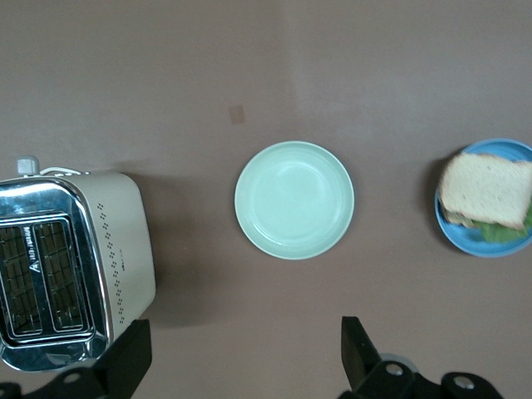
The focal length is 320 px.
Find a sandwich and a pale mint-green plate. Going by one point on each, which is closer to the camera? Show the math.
Sandwich: pixel (485, 189), depth: about 50.2 cm
Pale mint-green plate: pixel (294, 194), depth: about 55.6 cm
Compare the depths: 50.2 < 55.6
Closer to the camera: sandwich
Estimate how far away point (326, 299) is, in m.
0.587
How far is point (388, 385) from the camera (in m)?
0.096
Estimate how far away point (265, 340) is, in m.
0.599
